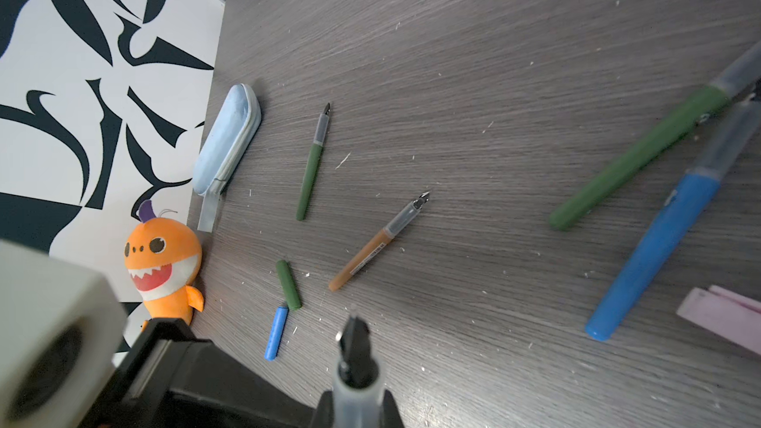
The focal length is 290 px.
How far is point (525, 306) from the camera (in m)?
0.174
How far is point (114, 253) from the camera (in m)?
0.574
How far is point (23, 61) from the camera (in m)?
0.456
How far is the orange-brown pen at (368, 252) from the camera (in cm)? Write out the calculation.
True size ≈ 12.3 cm
Edges: (331, 290), (429, 192)
Size in pixels = √((429 - 331)² + (290 - 192)²) = 139 px
Distance from the camera = focal length · true size / size in pixels = 290 · 12.3 / 139 = 25.7 cm
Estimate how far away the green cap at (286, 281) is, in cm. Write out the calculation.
True size ≈ 5.7 cm
Edges: (279, 260), (296, 309)
Size in pixels = √((296 - 279)² + (309 - 260)²) = 52 px
Distance from the camera = focal length · true size / size in pixels = 290 · 5.7 / 52 = 31.8 cm
